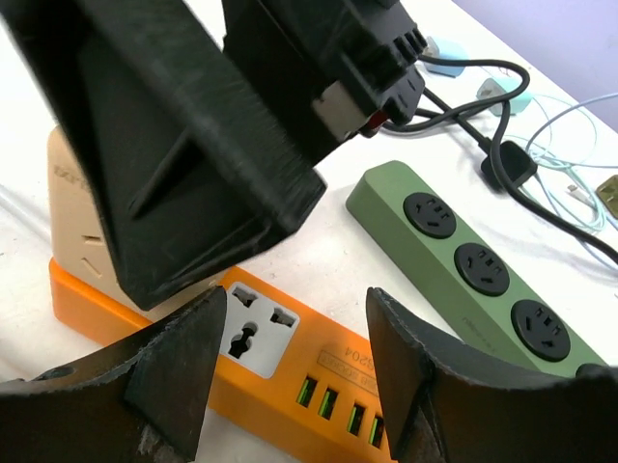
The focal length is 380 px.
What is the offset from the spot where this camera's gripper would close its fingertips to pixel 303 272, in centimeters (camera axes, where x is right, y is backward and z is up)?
(0.2, -6.2, 0.3)

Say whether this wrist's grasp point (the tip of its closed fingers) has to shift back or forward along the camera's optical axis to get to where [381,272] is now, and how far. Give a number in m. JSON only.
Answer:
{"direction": "forward", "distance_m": 0.080}

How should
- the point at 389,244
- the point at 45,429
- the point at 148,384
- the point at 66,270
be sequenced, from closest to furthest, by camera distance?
the point at 45,429, the point at 148,384, the point at 66,270, the point at 389,244

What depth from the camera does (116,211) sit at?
0.306ft

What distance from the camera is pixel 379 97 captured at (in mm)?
71

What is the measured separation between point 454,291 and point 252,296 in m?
0.119

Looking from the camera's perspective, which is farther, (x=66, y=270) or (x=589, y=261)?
(x=589, y=261)

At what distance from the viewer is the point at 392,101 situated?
76 mm

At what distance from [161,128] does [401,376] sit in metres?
0.083

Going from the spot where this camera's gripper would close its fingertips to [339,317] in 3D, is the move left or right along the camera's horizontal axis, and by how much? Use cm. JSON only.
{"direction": "right", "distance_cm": 2.1}

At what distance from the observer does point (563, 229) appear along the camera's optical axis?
0.289 meters

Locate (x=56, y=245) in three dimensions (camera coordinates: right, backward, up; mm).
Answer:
(-85, -122, -4)

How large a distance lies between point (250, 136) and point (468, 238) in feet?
0.645

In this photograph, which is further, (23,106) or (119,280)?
(23,106)

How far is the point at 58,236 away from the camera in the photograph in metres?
0.118

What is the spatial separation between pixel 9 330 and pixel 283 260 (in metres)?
0.125

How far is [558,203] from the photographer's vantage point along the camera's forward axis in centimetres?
33.3

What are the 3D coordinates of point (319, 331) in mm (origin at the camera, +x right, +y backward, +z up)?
(2, -159, -41)

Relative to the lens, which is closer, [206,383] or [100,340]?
[206,383]

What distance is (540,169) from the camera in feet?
1.170

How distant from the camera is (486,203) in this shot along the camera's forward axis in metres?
0.299

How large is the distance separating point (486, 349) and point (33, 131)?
11.04 inches

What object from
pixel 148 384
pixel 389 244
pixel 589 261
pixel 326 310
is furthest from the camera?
pixel 589 261

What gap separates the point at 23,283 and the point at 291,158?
0.521 ft

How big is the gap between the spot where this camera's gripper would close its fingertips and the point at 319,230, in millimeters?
88

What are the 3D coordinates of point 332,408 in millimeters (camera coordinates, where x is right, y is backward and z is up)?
(7, -142, -66)

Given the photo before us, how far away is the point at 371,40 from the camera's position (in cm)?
6.3
